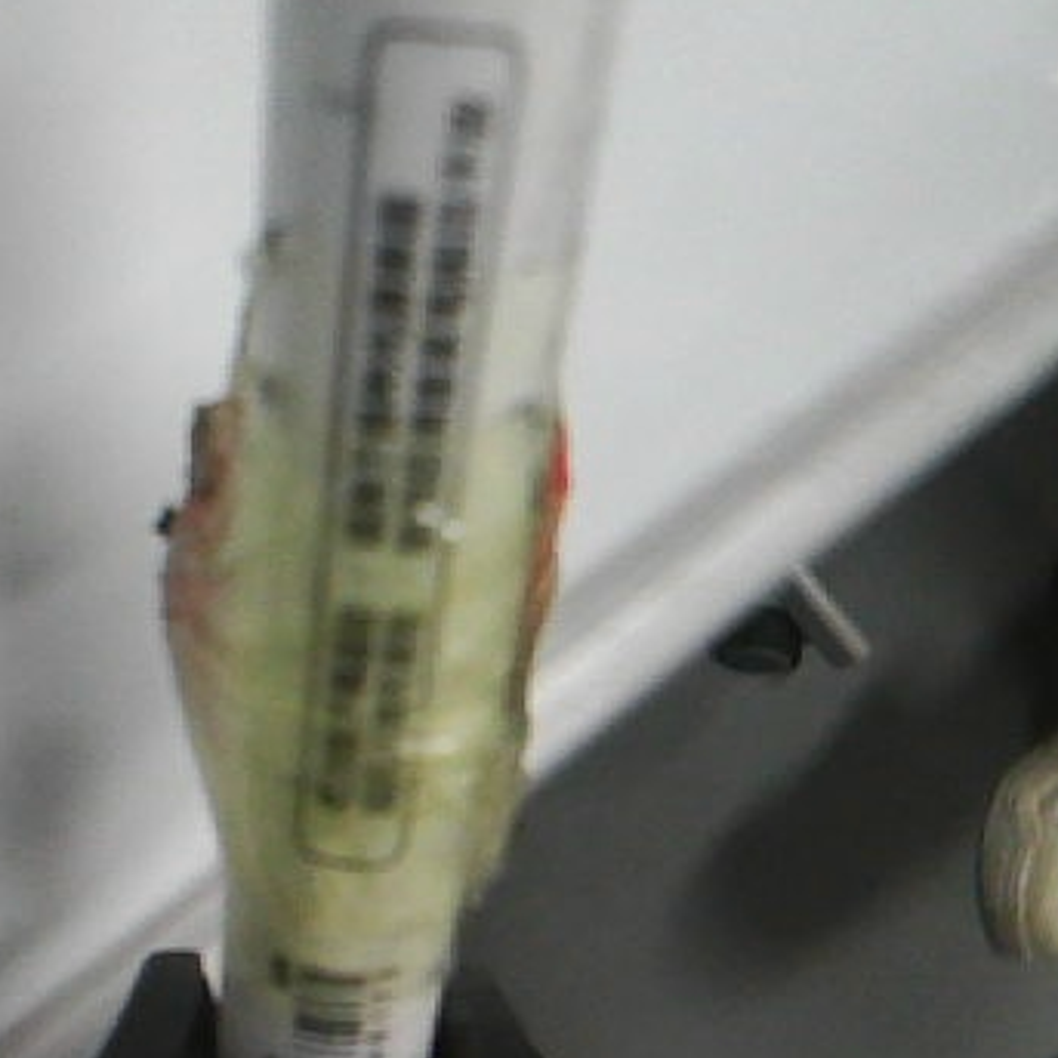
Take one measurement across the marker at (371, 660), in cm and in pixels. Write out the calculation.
Real size ~ 1.9 cm
Edge pixels: (167, 637), (529, 678)
Size in pixels = sqrt((529 - 167)**2 + (678 - 637)**2) = 364 px
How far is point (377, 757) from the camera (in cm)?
7.7
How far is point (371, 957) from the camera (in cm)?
8.5
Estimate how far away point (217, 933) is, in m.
0.16
